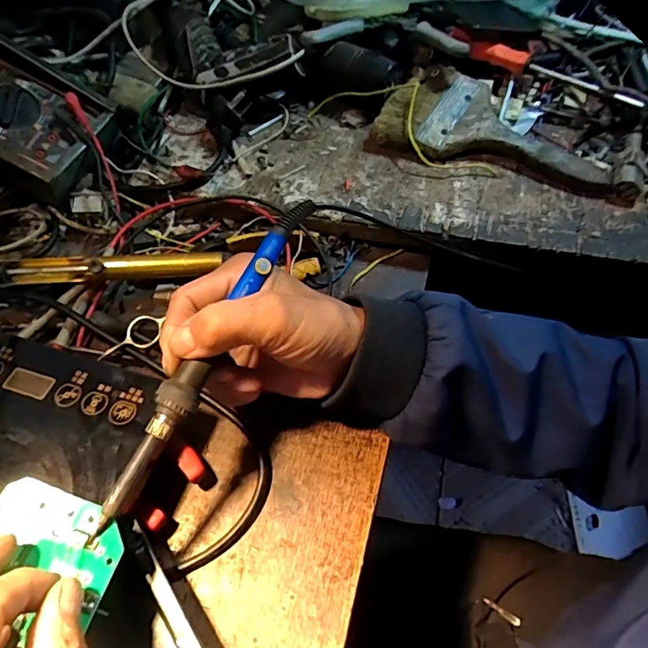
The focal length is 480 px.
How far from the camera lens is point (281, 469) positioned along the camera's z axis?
32.8cm

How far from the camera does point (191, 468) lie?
304mm

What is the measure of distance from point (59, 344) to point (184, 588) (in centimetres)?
19.9

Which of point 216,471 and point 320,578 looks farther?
point 216,471

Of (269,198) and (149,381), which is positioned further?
(269,198)

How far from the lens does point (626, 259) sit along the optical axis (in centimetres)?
37.9

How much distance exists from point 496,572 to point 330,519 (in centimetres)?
31.3

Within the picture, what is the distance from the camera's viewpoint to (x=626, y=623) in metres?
0.312

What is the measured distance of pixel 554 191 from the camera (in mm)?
426

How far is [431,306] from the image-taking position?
1.012ft

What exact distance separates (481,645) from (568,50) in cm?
61.1

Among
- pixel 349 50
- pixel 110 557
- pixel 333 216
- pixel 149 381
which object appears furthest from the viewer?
pixel 349 50

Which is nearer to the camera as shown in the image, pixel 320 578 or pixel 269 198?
pixel 320 578

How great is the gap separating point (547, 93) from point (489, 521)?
23.07 inches

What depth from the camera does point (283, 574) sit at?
0.292 m

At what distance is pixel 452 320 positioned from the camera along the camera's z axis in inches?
11.82

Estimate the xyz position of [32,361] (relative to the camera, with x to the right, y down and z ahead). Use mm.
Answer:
(-197, 25, 322)

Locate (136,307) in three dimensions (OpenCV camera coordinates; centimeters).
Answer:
(-15.6, -1.4, 39.9)

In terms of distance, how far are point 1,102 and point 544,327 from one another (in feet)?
1.624

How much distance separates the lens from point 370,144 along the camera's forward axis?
466 millimetres

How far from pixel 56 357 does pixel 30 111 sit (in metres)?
0.256

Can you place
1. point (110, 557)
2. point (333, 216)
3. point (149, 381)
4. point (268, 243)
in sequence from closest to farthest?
point (110, 557) → point (268, 243) → point (149, 381) → point (333, 216)

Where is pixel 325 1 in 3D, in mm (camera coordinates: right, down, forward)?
(1, -349, 515)
